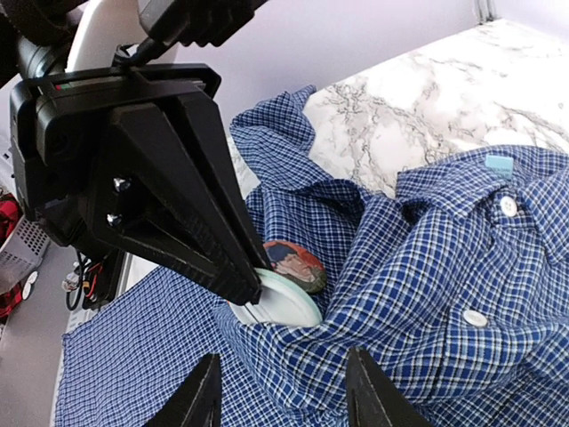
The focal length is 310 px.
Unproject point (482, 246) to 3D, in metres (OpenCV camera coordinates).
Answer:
(0.109, 0.019, 0.138)

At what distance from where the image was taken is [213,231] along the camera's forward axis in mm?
100

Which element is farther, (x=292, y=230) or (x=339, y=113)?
(x=339, y=113)

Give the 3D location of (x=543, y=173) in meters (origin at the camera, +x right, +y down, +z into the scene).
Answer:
(0.188, -0.027, 0.158)

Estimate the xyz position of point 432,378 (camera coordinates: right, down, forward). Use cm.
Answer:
(6.5, 6.9, 10.3)

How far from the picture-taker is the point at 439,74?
335 millimetres

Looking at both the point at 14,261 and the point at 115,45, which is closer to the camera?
the point at 115,45

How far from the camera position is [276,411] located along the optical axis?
0.175 meters

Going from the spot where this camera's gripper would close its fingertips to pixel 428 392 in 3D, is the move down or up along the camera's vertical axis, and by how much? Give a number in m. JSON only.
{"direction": "down", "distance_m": 0.025}

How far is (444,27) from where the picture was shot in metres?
0.461

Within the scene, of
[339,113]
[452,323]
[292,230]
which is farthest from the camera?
[339,113]

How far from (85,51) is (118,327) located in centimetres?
30.6

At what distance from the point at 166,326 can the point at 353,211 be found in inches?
8.08

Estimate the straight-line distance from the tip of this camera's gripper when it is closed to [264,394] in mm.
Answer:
119

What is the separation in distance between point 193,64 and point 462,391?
202 mm

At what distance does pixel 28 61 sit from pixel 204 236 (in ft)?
0.450

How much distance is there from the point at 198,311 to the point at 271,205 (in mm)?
122

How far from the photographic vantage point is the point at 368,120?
0.338 metres

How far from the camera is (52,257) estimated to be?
557 millimetres

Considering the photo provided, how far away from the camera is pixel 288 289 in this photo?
105 millimetres

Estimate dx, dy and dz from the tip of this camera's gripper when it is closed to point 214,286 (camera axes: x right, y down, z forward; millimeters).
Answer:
(-24, -24, 17)

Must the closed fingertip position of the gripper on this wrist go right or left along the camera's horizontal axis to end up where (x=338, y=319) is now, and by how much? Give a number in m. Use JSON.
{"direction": "right", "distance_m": 0.022}

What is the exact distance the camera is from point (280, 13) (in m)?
0.416

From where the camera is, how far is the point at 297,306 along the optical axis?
106mm

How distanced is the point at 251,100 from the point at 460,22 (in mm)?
453

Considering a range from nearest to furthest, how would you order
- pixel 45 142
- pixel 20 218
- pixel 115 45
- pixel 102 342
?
pixel 45 142 → pixel 115 45 → pixel 102 342 → pixel 20 218

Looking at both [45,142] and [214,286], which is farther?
[214,286]
